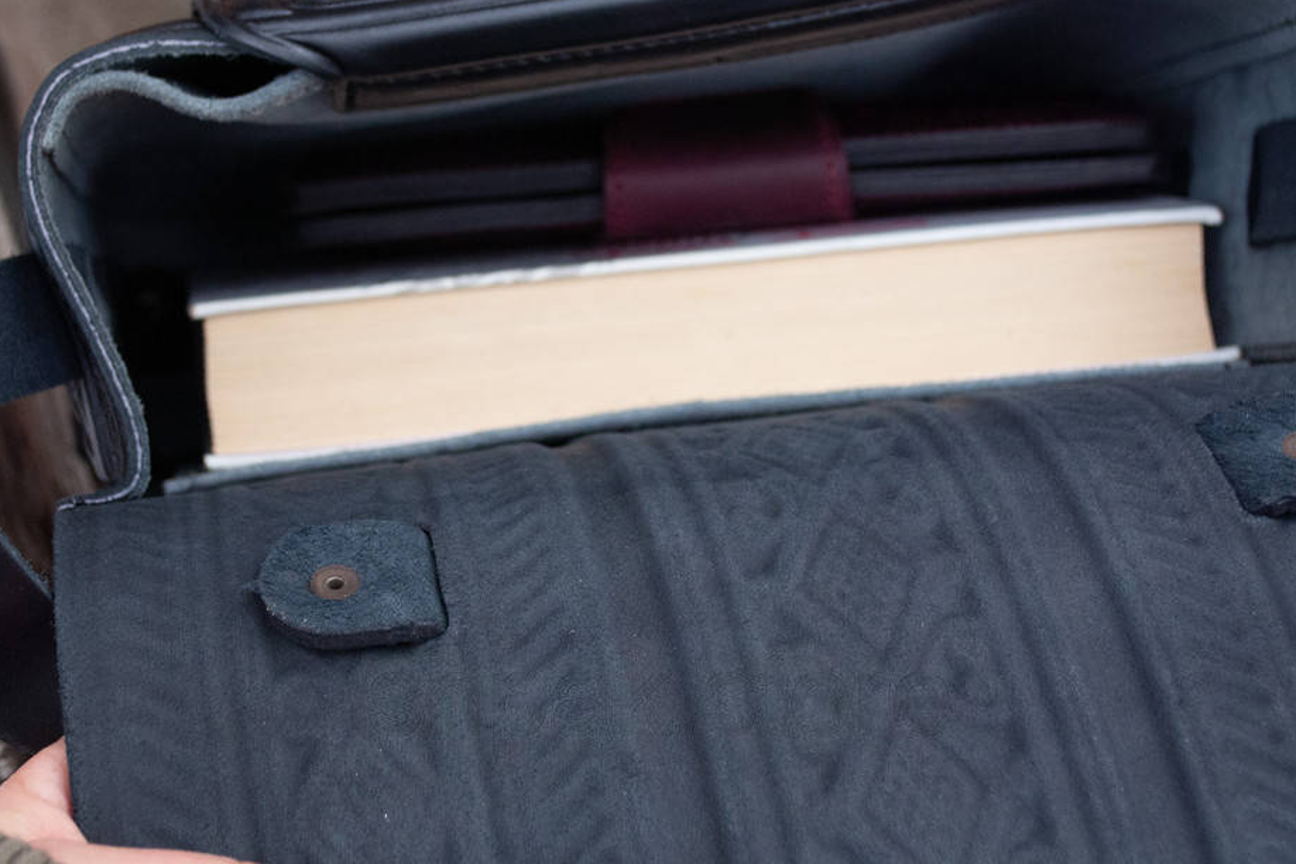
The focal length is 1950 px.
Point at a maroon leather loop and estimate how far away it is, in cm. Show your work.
Pixel: (724, 168)
Edge pixels: (604, 178), (846, 160)
Apparent span = √((846 − 604)² + (178 − 160)²) = 243 px
True span ≈ 5.9 cm
Distance from the camera = focal length × true span / apparent span = 1950 × 5.9 / 243 = 47.3 cm
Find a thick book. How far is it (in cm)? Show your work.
Pixel: (698, 322)
Edge pixels: (206, 373), (1196, 271)
Apparent span = √((1196 − 206)² + (373 − 271)²) = 995 px
True span ≈ 23.7 cm
Distance from the camera = focal length × true span / apparent span = 1950 × 23.7 / 995 = 46.4 cm
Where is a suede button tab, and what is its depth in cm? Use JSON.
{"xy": [1291, 453], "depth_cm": 40.2}
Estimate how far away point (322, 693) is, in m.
0.373
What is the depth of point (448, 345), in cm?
46.4
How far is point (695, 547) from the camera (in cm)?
39.5
